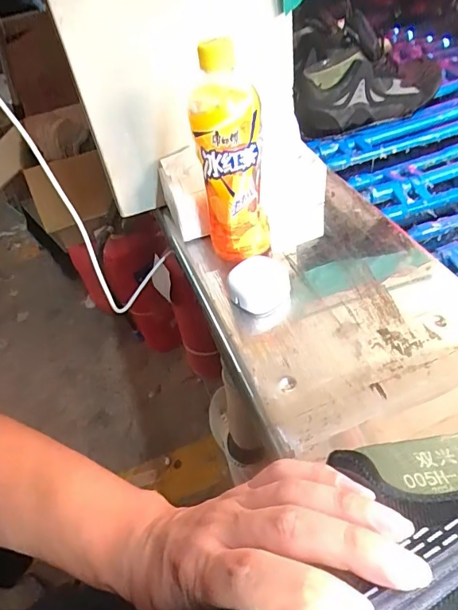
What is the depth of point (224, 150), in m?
0.386
